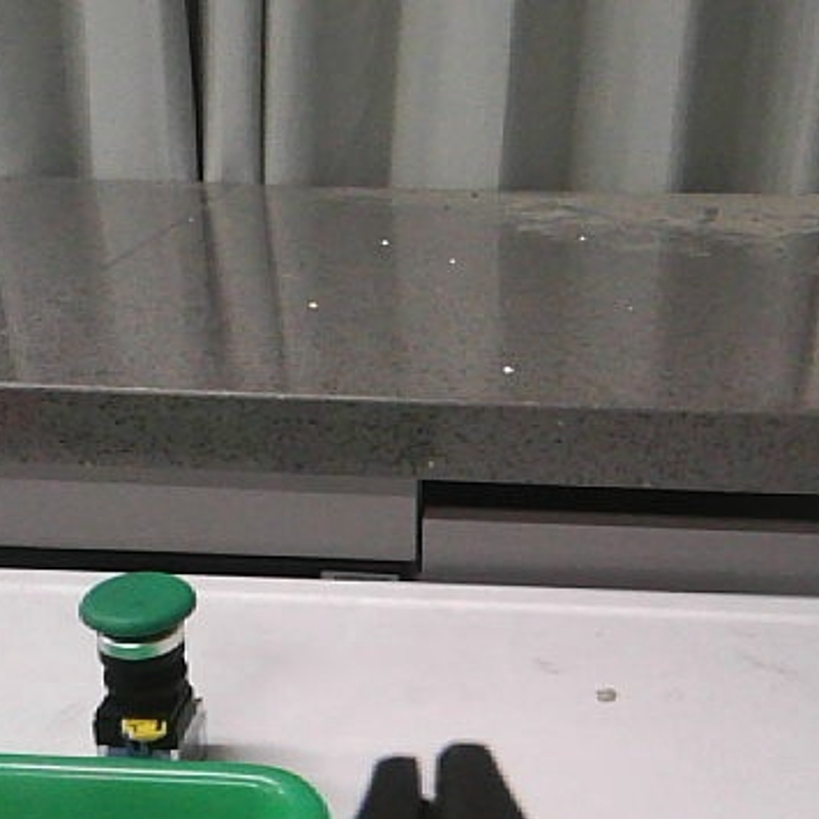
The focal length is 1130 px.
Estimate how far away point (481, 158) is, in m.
0.95
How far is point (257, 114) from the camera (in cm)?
96.1
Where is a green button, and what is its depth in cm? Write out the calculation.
Position in the image: (134, 605)
Opposite edges: (81, 605), (194, 605)
Span in pixels = 194 − 81 = 113 px
Actual span ≈ 3.7 cm
Distance = focal length × actual span ÷ span in pixels = 1130 × 3.7 ÷ 113 = 37.0 cm
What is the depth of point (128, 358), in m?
0.56
